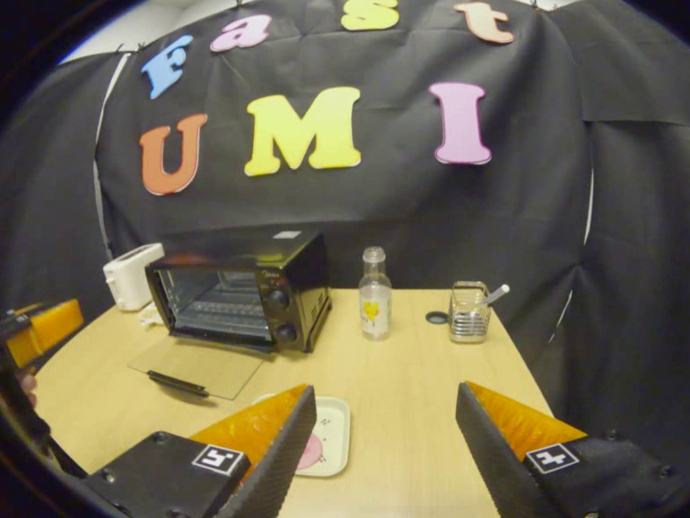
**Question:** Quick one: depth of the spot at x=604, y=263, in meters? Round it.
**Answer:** 0.58

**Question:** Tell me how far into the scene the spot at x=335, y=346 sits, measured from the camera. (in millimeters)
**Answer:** 531

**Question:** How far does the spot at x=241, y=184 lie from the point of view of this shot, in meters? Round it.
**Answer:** 0.83

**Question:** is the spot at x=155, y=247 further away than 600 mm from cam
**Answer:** yes

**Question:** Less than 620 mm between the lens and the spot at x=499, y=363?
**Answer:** yes

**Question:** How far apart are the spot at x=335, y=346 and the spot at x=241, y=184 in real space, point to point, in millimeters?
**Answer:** 629

